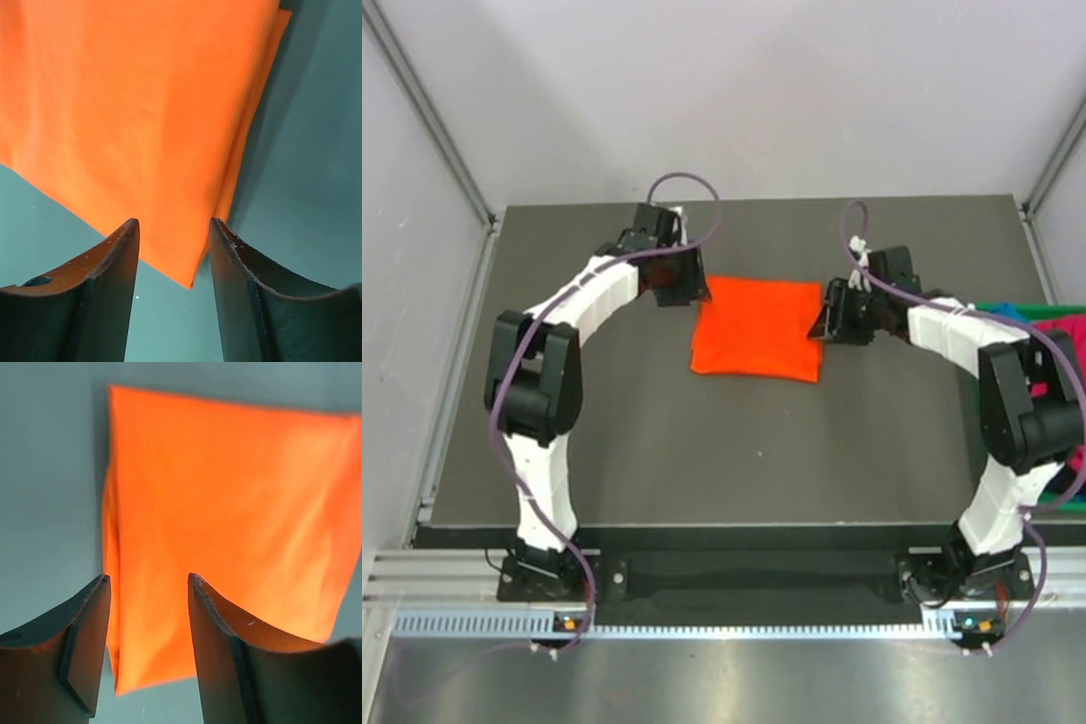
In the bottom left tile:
the orange t-shirt @ 233,505 side relative to gripper (left/right): Right.
the orange t-shirt @ 233,505 depth: 8.1 inches.
